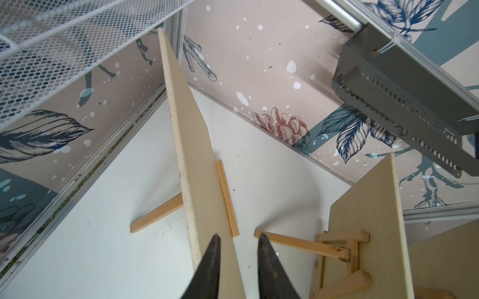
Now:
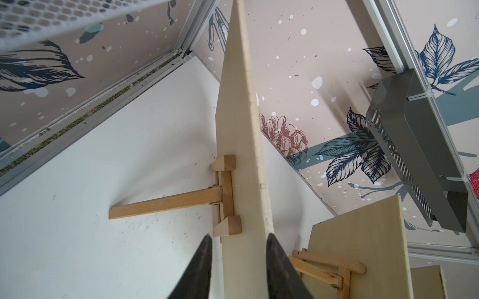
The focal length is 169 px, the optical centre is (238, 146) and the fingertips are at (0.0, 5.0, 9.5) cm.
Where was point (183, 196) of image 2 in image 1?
[172, 200]
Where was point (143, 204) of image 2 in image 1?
[149, 214]
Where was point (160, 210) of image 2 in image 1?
[160, 216]
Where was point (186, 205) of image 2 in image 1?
[173, 208]
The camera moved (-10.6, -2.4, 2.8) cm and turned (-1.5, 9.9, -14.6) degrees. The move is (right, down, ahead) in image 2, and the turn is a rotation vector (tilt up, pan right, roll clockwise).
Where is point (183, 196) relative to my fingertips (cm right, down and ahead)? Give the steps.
Same point in image 1: (172, 200)
Lens distortion: small
With the camera's turn undone = (172, 200) rotated by (1.5, -9.9, 14.6) degrees = (124, 176)
Shift in x = 124 - 183 = -59 px
Pixels from centre = 124 - 238 = -114 px
Depth = (focal length × move right - pixels from centre × move ahead) / shift = (169 × (-10.6) - (-114) × 2.8) / (-59) = (-1791.4 - (-319.2)) / (-59) = -1472.2 / (-59) = 25.0 cm
Right of the camera ≈ -8.1 cm
Down from the camera ≈ 7.0 cm
Offset = (right, down, depth) - fingertips = (-8.1, 7.0, 25.0) - (0.0, 5.0, 9.5) = (-8.1, 2.0, 15.5) cm
Between the fingers? no
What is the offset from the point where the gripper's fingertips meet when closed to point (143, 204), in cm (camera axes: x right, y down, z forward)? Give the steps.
Same point in image 1: (149, 214)
Lens distortion: small
With the camera's turn undone = (149, 214) rotated by (1.5, -9.9, 14.6) degrees = (93, 186)
Shift in x = 93 - 143 = -50 px
Pixels from centre = 93 - 238 = -145 px
Depth = (focal length × move right - pixels from centre × move ahead) / shift = (169 × (-10.6) - (-145) × 2.8) / (-50) = (-1791.4 - (-406)) / (-50) = -1385.4 / (-50) = 27.7 cm
Right of the camera ≈ -15.6 cm
Down from the camera ≈ 8.9 cm
Offset = (right, down, depth) - fingertips = (-15.6, 8.9, 27.7) - (0.0, 5.0, 9.5) = (-15.6, 3.9, 18.2) cm
Between the fingers? no
